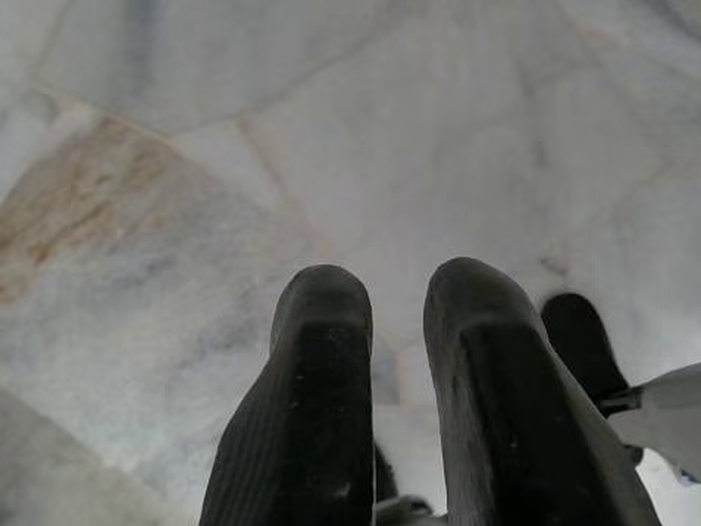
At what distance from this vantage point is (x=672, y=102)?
0.672 metres

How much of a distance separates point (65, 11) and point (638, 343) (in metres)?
0.745

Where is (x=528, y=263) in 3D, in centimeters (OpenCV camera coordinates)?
(19.7, 0.1, 65.7)

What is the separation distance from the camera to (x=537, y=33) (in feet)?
2.215

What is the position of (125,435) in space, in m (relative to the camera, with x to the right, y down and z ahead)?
(-0.242, 0.186, 0.645)

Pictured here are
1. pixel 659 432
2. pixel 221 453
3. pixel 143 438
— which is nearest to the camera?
pixel 221 453

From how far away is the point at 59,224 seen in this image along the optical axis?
66.0 centimetres

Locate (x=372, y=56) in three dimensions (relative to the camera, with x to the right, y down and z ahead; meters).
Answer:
(0.025, -0.233, 0.671)

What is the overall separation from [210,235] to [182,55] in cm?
20.9

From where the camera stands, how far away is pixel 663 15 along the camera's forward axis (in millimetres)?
679

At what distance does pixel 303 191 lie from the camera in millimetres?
661

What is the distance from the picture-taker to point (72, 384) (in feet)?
2.129

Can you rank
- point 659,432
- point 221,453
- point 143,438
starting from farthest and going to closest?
point 143,438 > point 659,432 > point 221,453

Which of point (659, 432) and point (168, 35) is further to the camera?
point (168, 35)

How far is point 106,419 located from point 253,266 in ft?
0.748

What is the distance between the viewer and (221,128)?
666 mm

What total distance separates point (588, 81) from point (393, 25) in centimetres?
23.1

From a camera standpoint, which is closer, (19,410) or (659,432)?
(659,432)

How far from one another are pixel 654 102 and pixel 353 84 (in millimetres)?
344

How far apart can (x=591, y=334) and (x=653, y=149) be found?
8.81 inches

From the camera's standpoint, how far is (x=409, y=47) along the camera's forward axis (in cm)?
67.2

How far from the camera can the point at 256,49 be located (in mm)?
672

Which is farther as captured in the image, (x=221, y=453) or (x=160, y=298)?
(x=160, y=298)
